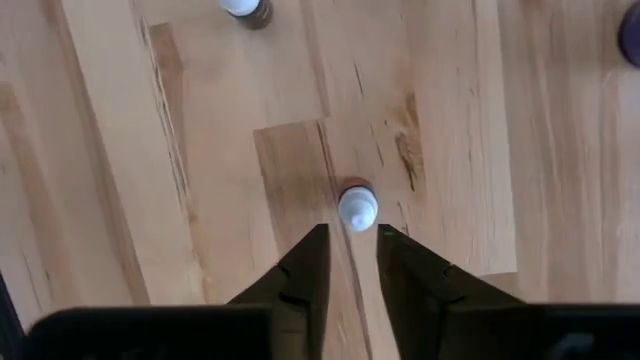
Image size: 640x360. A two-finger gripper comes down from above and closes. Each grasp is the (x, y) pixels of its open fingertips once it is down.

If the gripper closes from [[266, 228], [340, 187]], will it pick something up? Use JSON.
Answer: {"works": false, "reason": "finger_hits_object"}

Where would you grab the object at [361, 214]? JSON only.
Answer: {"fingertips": [[319, 201], [394, 196]]}

